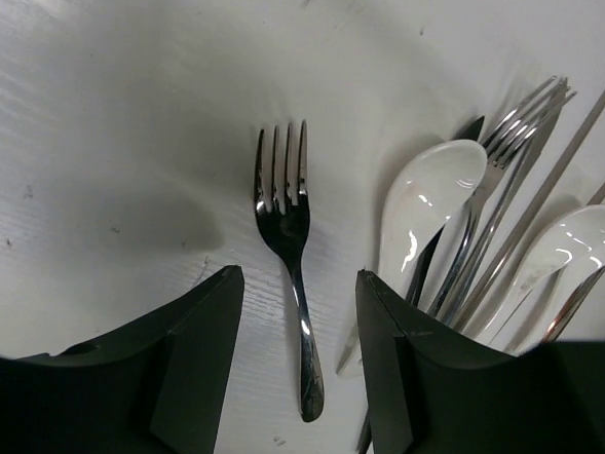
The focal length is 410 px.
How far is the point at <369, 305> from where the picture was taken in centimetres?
11.3
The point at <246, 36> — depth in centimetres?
13.3
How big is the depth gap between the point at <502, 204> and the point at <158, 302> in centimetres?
5.9
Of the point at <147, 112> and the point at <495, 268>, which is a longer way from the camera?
point at <495, 268>
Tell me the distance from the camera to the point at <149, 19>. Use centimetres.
12.1
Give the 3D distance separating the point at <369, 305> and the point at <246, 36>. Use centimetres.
9.5
